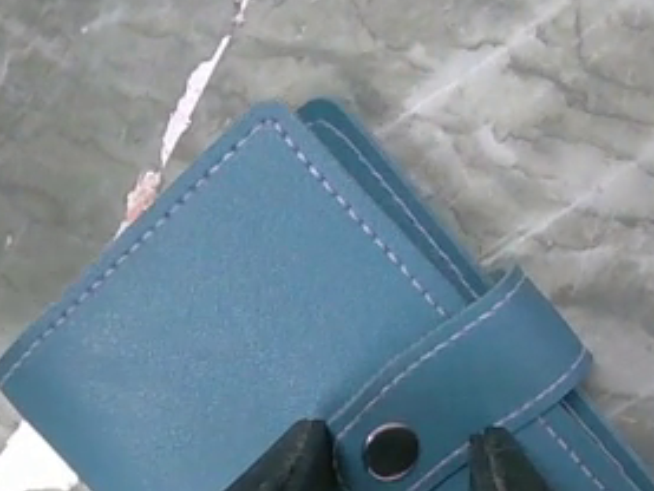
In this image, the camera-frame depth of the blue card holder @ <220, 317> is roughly 153 millimeters.
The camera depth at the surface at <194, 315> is 154 millimeters.
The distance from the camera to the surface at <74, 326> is 158 millimeters.
